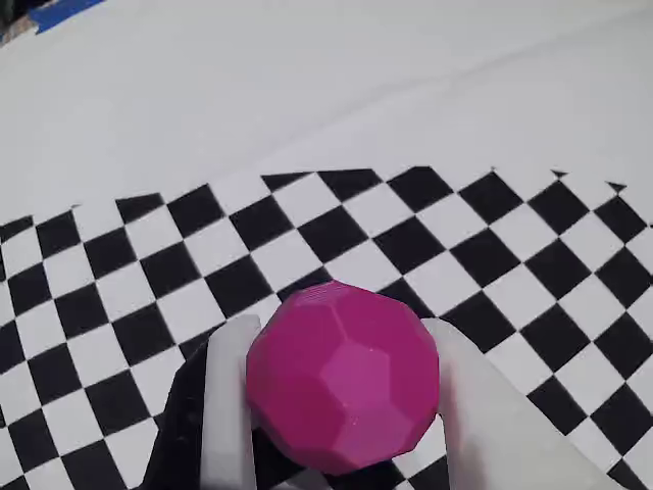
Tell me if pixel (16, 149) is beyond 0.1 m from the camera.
yes

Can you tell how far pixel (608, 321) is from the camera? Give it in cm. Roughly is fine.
Maybe 18 cm.

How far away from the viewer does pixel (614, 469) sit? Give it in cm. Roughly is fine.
I'd say 15 cm.

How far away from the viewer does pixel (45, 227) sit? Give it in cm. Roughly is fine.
Somewhere near 20 cm.

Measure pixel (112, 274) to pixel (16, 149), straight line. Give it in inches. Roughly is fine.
5 in or so.

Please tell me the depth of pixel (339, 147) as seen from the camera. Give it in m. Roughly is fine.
About 0.23 m.

